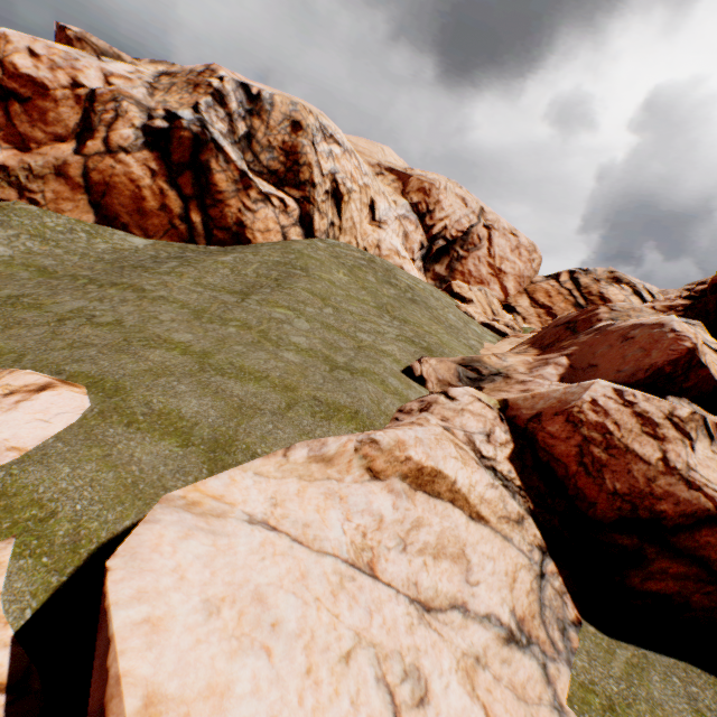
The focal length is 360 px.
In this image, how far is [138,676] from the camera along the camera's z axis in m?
3.30

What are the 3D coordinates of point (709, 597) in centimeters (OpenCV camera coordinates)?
(739, 504, 755)

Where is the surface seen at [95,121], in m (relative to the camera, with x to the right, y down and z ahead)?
(-18.18, -16.40, 24.81)

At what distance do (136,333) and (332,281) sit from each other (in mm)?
12886

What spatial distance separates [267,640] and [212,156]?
30.0 m

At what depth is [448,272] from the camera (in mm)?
53812

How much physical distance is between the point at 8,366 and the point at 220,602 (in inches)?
373

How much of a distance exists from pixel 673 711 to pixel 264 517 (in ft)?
25.6

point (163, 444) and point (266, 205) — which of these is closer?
point (163, 444)

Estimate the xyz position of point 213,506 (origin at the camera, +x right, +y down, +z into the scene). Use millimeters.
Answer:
(-2240, 2292, 5535)

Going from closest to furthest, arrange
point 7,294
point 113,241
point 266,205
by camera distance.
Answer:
point 7,294 → point 113,241 → point 266,205

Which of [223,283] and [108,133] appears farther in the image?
[108,133]

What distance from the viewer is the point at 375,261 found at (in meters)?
31.0

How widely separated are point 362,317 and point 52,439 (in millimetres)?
14258

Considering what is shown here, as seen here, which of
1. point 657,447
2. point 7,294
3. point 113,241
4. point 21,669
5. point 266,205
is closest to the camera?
point 21,669

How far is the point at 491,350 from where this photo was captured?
2486 centimetres

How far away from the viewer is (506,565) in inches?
293

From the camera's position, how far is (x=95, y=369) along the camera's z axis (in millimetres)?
9656

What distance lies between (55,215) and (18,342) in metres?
18.8

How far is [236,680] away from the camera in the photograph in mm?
3670

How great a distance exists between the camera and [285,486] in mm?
6656

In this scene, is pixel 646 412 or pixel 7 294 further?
pixel 7 294

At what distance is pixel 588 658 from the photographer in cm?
680
